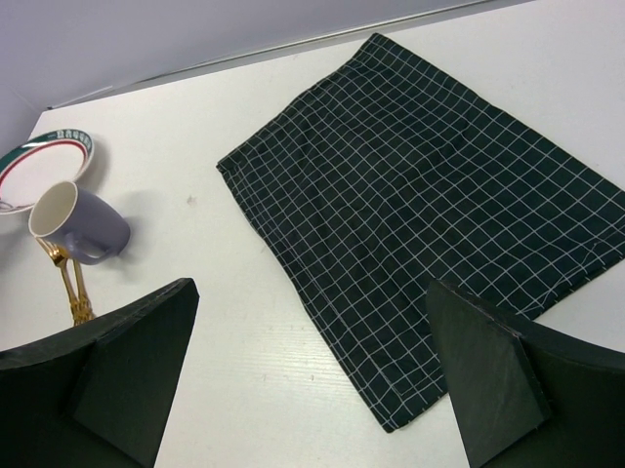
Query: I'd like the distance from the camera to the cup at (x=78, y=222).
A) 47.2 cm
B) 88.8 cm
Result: A
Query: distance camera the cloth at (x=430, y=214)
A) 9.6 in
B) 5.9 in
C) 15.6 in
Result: C
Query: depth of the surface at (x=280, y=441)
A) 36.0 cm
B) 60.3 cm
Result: A
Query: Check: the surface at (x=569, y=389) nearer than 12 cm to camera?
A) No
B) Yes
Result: B
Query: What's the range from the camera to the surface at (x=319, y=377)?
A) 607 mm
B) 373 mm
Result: B
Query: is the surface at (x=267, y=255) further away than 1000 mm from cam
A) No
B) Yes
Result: A
